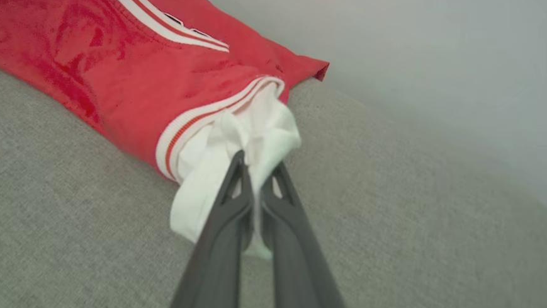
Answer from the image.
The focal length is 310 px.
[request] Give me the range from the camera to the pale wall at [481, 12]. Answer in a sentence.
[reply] Seen from the camera, the pale wall at [481, 12] lies at a depth of 0.343 m.
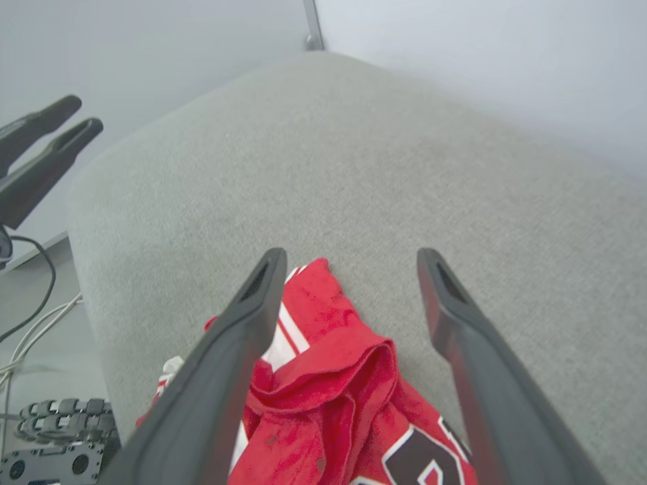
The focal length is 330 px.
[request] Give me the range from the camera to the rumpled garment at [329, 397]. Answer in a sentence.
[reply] Seen from the camera, the rumpled garment at [329, 397] lies at a depth of 0.181 m.
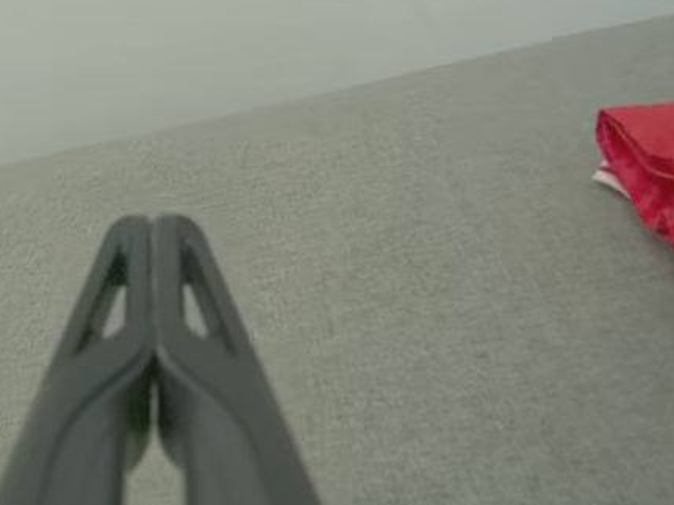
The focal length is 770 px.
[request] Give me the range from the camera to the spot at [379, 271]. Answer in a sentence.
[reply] Seen from the camera, the spot at [379, 271] lies at a depth of 0.314 m.
